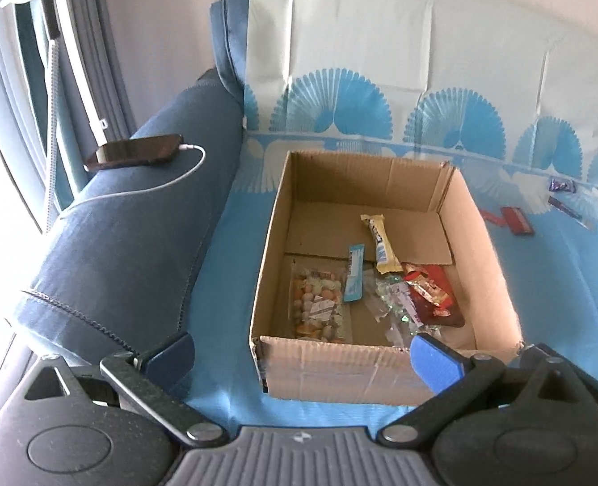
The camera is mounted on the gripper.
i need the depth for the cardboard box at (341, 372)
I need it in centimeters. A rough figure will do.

31 centimeters

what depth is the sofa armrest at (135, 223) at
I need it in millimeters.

382 millimeters

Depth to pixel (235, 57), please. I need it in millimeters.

660 millimeters

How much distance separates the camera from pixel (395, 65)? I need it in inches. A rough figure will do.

25 inches

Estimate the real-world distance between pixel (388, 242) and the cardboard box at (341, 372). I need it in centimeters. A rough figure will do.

23 centimeters

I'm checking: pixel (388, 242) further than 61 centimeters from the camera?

Nope

